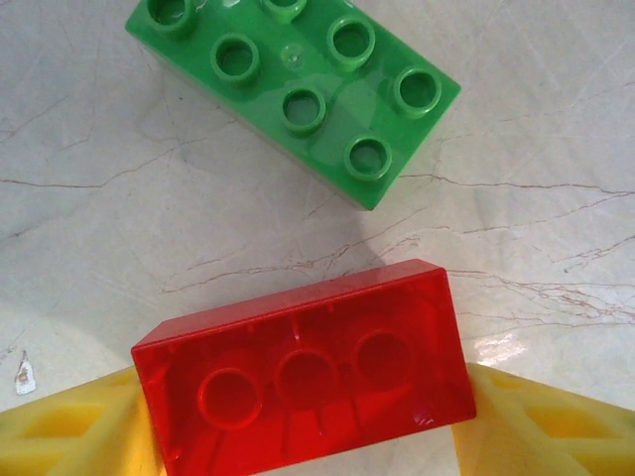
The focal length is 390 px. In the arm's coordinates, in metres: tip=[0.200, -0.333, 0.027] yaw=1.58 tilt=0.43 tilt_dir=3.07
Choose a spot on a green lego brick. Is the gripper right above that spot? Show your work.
Green lego brick: at (299, 89)
Spot straight below the gripper: (315, 386)
Offset right in the picture ≈ -0.003 m
Offset up in the picture ≈ 0.064 m
Picture right, in the arm's axes = (cos(yaw), sin(yaw)) = (cos(1.58), sin(1.58)) = (-0.009, 1.000)
Picture up, in the arm's axes = (-sin(yaw), cos(yaw)) = (-1.000, -0.009)
Move = offset right × picture right + offset up × picture up = -0.003 × (-0.009, 1.000) + 0.064 × (-1.000, -0.009) = (-0.064, -0.004) m
Target = tip + move = (0.200, -0.333) + (-0.064, -0.004) = (0.136, -0.337) m
Distance to move = √((-0.064)² + (-0.004)²) = 0.064 m
Lined up (within 0.02 m)? 0.064 ≥ 0.02, so no
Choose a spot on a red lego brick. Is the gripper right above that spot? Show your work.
Red lego brick: at (309, 381)
Spot straight below the gripper: (315, 386)
Offset right in the picture ≈ -0.002 m
Offset up in the picture ≈ 0.006 m
Picture right, in the arm's axes = (cos(yaw), sin(yaw)) = (cos(1.58), sin(1.58)) = (-0.009, 1.000)
Picture up, in the arm's axes = (-sin(yaw), cos(yaw)) = (-1.000, -0.009)
Move = offset right × picture right + offset up × picture up = -0.002 × (-0.009, 1.000) + 0.006 × (-1.000, -0.009) = (-0.006, -0.002) m
Target = tip + move = (0.200, -0.333) + (-0.006, -0.002) = (0.194, -0.335) m
Distance to move = √((-0.006)² + (-0.002)²) = 0.006 m
Lined up (within 0.02 m)? 0.006 < 0.02, so yes
